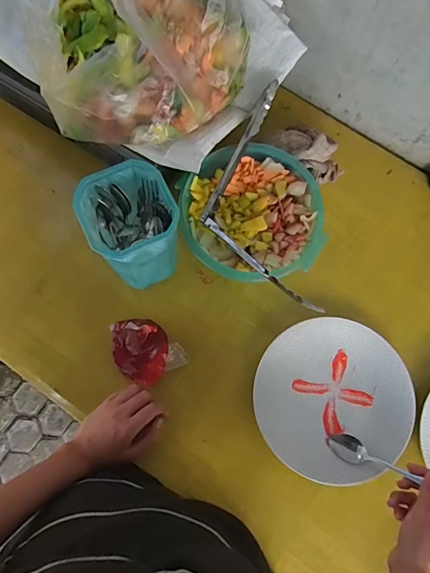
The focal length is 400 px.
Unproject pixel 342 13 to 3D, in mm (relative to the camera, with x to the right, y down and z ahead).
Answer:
(165, -354, 524)

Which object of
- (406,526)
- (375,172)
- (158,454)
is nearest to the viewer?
(406,526)

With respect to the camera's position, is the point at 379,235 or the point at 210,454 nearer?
the point at 210,454

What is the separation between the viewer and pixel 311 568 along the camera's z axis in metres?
0.488

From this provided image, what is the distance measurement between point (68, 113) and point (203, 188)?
0.199 m

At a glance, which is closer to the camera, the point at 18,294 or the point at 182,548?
the point at 182,548

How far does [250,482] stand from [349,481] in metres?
0.122

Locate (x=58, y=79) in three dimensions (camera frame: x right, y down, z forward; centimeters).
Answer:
(-15.8, -20.7, 40.6)

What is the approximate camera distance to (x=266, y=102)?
549 millimetres

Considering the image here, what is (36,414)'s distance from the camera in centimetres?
124.1

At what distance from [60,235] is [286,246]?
1.065 ft

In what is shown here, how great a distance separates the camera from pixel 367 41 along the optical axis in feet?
1.749

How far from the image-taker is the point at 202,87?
488 mm

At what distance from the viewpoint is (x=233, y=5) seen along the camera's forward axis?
1.446 feet

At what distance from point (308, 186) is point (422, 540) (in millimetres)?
426

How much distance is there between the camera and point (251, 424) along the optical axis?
0.525 m

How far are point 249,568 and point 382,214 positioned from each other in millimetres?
501

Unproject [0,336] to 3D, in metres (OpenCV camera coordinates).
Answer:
(-0.286, 0.067, 0.540)

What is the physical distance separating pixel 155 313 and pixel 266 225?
194 millimetres

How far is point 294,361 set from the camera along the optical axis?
1.768ft

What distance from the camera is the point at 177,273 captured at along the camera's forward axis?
1.908 ft

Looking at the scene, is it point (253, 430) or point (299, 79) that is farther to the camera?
point (299, 79)

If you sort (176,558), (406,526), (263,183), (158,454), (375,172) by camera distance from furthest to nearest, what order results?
(375,172) > (263,183) > (158,454) > (406,526) > (176,558)
